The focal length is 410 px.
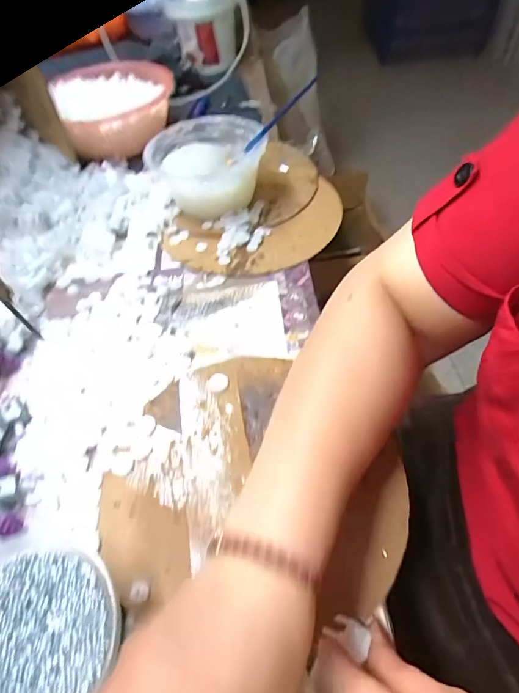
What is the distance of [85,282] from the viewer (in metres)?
0.482

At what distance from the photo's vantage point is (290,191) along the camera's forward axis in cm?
54.4

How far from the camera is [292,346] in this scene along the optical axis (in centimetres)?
39.1

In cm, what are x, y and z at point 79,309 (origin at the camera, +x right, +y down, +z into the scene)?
(-19.6, -4.0, 44.1)

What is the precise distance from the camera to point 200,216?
1.788ft

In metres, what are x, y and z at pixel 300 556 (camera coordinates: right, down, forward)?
(0.019, 0.098, 0.190)

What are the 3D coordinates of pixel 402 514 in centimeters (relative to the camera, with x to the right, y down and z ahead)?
(10.4, 12.2, 29.5)

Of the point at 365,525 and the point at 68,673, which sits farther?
the point at 365,525

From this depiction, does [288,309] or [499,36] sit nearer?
[288,309]

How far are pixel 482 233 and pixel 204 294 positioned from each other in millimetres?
293

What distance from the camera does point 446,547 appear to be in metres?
0.356

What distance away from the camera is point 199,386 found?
369 millimetres

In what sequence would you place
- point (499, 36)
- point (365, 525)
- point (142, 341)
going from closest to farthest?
point (365, 525) → point (142, 341) → point (499, 36)

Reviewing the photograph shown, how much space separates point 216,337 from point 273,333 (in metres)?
0.058

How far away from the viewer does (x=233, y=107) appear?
0.758 m

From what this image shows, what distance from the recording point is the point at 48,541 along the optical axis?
0.963ft

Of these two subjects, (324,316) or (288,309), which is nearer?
(324,316)

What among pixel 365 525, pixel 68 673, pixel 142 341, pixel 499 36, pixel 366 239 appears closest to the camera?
pixel 68 673

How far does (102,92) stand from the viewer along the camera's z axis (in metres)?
0.715

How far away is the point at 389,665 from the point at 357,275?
9.02 inches

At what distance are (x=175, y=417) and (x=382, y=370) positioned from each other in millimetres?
186

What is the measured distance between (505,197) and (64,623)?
1.075ft

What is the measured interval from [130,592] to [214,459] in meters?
0.105
